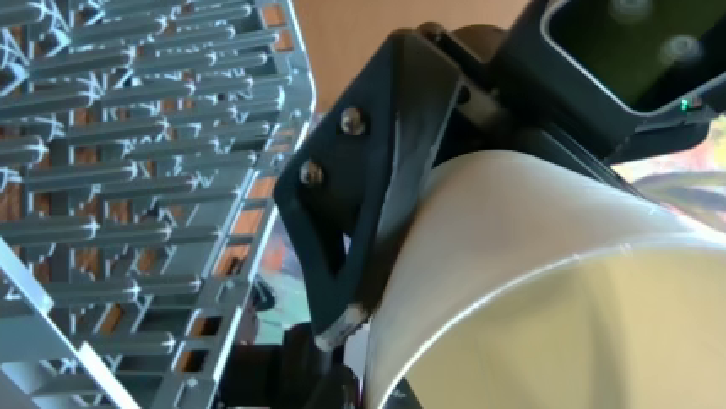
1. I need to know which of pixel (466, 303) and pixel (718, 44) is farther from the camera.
Pixel (718, 44)
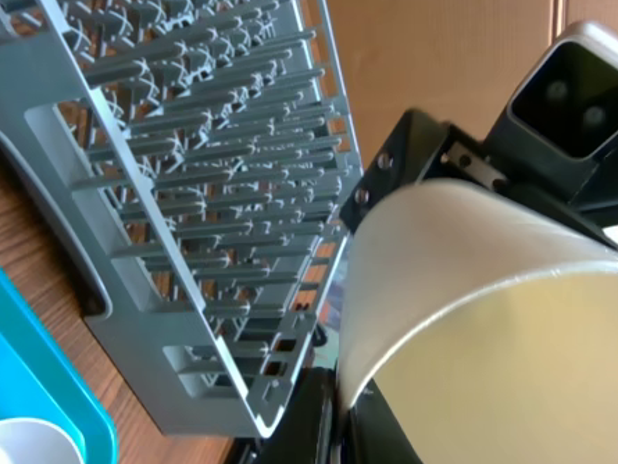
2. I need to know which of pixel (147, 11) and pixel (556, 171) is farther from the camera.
Pixel (147, 11)
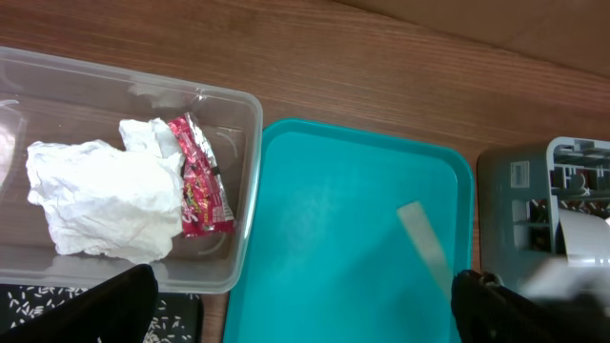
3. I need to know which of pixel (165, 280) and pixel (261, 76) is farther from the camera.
Pixel (261, 76)
